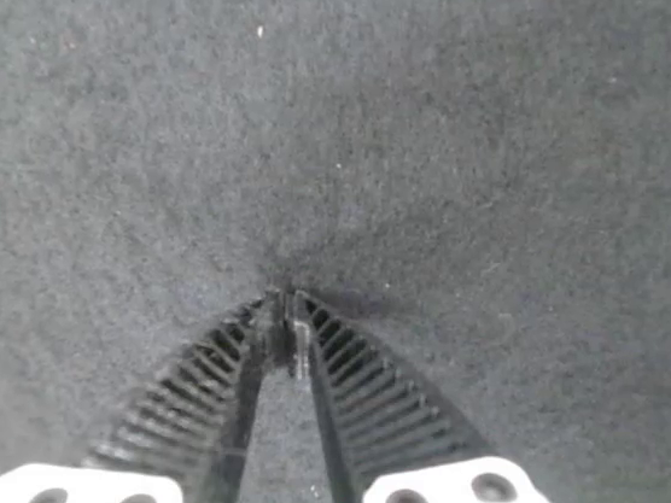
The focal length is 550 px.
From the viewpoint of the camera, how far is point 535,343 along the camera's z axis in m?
0.122

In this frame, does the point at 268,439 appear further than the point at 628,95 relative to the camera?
Yes

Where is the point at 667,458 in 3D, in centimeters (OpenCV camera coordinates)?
(7.5, 4.7, 12.8)

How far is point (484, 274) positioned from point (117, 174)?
3.24 inches

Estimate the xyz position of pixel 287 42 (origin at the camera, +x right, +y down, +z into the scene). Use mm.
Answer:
(-10, -42, 109)

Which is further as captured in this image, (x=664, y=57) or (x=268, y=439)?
(x=268, y=439)

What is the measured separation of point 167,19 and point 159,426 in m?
0.078

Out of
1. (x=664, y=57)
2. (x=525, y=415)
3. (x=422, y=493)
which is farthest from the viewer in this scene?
(x=525, y=415)

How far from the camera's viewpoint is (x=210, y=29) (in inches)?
4.29

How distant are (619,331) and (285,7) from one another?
0.318 ft

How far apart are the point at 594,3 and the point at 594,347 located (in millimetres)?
70

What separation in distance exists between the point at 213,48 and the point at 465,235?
0.213 ft

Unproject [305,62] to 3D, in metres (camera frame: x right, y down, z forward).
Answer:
(-0.006, -0.038, 0.109)

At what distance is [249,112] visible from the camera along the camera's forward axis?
4.44 inches

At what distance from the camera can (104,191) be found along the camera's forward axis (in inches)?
4.70

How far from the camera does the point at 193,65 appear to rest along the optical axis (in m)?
0.111

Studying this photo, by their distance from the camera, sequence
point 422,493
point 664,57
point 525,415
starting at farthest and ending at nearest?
1. point 525,415
2. point 664,57
3. point 422,493

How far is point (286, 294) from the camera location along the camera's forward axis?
0.122 metres

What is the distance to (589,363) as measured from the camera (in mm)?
123

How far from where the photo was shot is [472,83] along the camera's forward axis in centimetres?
10.8

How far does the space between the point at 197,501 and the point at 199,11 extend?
0.292ft

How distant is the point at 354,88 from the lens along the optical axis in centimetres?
11.0
